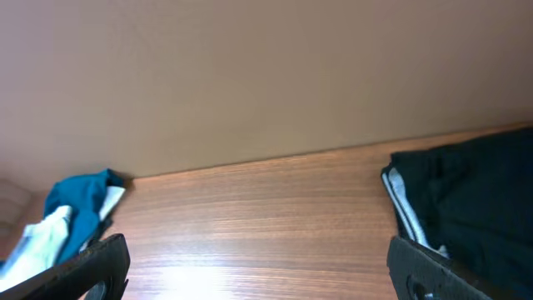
**Question:** Suppose you drive the end effector forward by 10 centimetres. Would you still come up short of the cloth at 460,186? (Y/N)
**Answer:** Y

**Question:** Which direction, left or right, aligns the end effector with the cloth at 460,186?
**Answer:** Right

